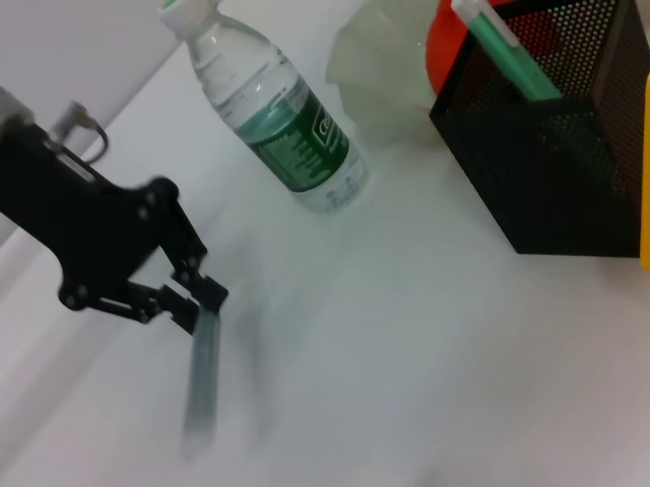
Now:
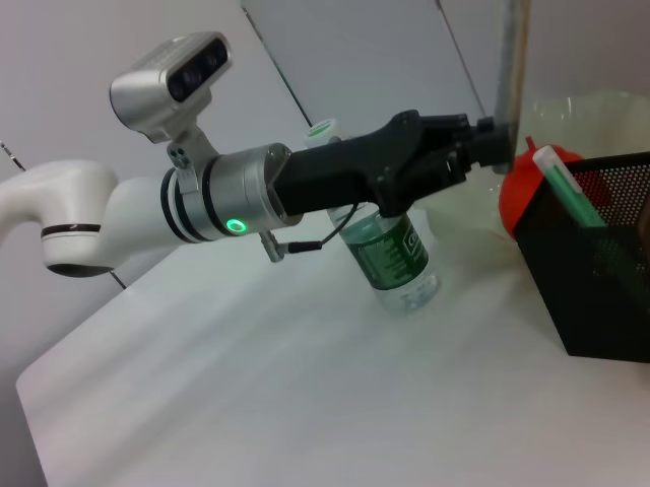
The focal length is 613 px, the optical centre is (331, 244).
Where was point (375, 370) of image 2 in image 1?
[300, 290]
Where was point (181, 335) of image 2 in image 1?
hidden
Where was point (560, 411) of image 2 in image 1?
[509, 326]
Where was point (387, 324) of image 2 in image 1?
[311, 229]
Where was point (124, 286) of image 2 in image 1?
hidden
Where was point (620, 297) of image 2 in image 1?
[574, 185]
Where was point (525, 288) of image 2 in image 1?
hidden
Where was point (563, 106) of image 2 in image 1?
out of view
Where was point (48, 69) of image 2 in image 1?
out of view
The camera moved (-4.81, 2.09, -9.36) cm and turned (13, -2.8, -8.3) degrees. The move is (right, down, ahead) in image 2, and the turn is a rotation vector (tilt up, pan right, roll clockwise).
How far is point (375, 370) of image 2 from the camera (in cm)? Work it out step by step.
Match in image 1: (300, 290)
Lens distortion: small
Without the rotation = (300, 290) rotated by (-13, 2.8, 8.3) degrees = (312, 431)
Shift in x = 312 - 375 = -63 px
Pixels from centre = 312 - 331 = -19 px
Depth = (focal length * move right - pixels from centre * move ahead) / shift = (613 * (-4.81) - (-19) * (-9.36)) / (-63) = (-2948.53 - 177.84) / (-63) = -3126.37 / (-63) = 49.6 cm
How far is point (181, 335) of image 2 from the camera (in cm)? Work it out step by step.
Match in image 1: hidden, so can't triangulate
Depth by eye ≈ 71.8 cm
